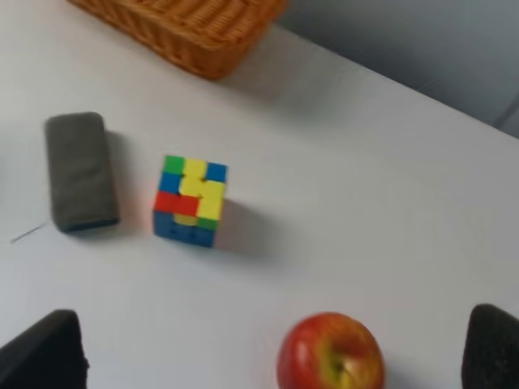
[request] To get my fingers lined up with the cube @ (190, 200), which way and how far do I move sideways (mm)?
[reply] Left 58 mm.
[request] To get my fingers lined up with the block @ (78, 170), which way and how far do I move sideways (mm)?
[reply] Left 162 mm.
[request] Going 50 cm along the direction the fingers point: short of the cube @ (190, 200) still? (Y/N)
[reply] N.
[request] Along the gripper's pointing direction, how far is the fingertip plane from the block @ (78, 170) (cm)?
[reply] 31 cm.
